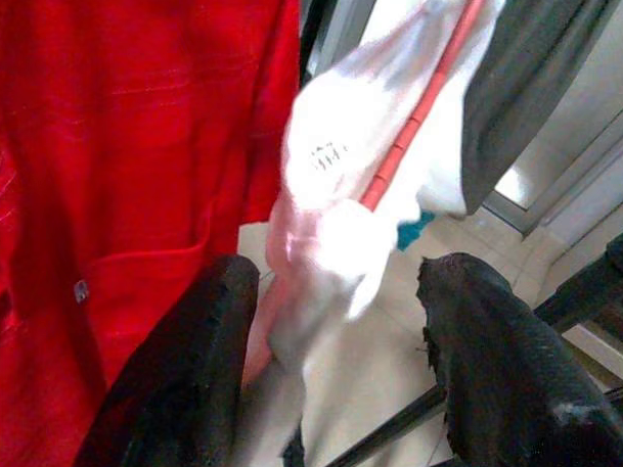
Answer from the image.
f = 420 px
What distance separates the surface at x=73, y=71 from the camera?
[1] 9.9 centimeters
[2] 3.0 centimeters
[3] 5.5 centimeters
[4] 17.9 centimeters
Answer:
[4]
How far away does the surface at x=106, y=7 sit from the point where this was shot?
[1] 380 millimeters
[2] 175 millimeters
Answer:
[2]
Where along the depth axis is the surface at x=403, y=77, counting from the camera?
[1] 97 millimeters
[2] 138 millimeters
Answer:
[2]
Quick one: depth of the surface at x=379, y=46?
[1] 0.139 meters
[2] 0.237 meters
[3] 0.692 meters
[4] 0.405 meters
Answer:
[1]
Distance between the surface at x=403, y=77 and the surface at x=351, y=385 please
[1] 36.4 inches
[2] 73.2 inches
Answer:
[1]
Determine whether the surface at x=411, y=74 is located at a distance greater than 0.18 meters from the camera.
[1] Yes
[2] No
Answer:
[2]
